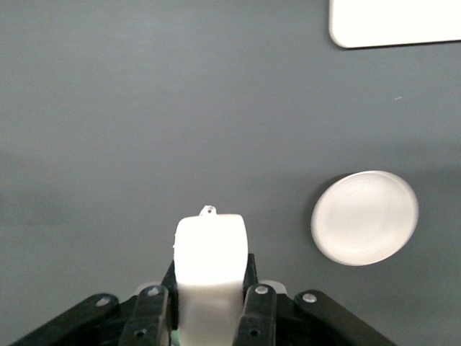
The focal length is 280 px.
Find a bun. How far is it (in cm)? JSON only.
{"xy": [212, 252], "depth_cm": 13.1}
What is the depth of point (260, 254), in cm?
59.0
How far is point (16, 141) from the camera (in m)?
0.530
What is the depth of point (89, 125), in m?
0.520
